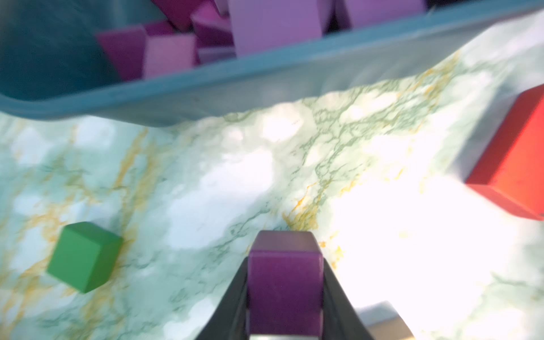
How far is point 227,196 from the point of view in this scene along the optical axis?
0.123 metres

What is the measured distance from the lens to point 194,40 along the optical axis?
10.0 centimetres

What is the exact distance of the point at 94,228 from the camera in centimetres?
12.3

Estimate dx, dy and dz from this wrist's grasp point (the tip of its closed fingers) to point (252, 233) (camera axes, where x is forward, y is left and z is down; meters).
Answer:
(0.024, 0.018, -0.007)

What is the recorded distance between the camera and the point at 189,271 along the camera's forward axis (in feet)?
0.399

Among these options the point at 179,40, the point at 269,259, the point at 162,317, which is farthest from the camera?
the point at 162,317

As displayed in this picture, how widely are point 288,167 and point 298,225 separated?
3.4cm

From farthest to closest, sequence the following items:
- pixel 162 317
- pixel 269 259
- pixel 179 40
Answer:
1. pixel 162 317
2. pixel 179 40
3. pixel 269 259

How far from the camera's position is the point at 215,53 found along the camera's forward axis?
0.321 feet

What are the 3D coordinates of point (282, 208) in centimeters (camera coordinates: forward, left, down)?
(11.8, -0.1, 2.8)

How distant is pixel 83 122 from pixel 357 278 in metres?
0.210

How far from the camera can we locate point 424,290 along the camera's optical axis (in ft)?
0.352

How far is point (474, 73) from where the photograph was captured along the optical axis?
0.112m

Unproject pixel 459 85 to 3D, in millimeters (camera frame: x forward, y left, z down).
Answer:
(113, -105, -41)

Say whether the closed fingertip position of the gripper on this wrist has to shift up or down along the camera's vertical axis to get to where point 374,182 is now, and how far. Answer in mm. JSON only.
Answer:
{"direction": "up", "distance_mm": 38}

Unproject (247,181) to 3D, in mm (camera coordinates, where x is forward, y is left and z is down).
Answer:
(122, 22, 13)

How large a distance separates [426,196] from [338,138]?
0.193 ft

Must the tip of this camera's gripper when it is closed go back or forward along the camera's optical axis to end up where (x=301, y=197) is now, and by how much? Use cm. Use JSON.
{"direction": "forward", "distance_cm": 2.3}

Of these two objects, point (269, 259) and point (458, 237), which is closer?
point (269, 259)

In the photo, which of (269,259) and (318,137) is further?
(318,137)

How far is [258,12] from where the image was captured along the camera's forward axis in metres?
0.072

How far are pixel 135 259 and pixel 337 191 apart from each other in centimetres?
13.8

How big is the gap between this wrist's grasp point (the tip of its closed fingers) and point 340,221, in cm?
4.3

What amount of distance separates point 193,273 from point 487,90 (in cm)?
20.6

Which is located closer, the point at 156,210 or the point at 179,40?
the point at 179,40

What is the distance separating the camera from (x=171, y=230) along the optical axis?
0.125 metres

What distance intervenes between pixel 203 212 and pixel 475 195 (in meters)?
0.162
